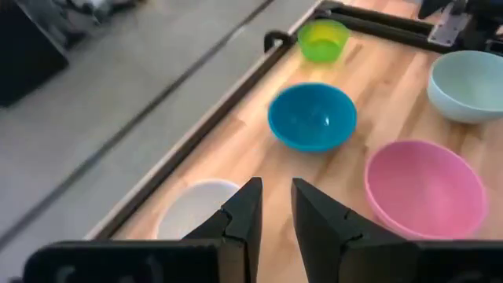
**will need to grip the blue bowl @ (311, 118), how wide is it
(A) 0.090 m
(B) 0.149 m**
(B) 0.149 m

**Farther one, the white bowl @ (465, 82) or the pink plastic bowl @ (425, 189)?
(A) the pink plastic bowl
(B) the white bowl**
(B) the white bowl

